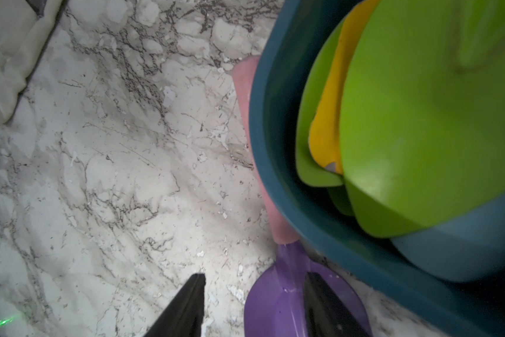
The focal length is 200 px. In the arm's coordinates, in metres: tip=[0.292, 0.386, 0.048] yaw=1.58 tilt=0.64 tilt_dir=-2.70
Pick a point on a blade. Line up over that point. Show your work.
Blade: pixel (274, 305)
Spot straight below the gripper: (265, 265)
Offset right in the image: about 0.005 m
Offset up in the image: about -0.022 m
Image right, in the arm's axes = (cos(yaw), sin(yaw)) = (cos(1.58), sin(1.58)) = (-0.009, 1.000)
Image up, in the arm's axes = (-sin(yaw), cos(yaw)) = (-1.000, -0.009)
Move = offset right * image right + offset up * image up = 0.005 * (-0.009, 1.000) + (-0.022) * (-1.000, -0.009) = (0.022, 0.005) m
Target = tip + move = (0.292, 0.386) + (0.022, 0.005) = (0.314, 0.391) m
Length of the move = sqrt(0.022^2 + 0.005^2) = 0.023 m
Lined up before the move (within 0.02 m)? 0.023 >= 0.02, so no
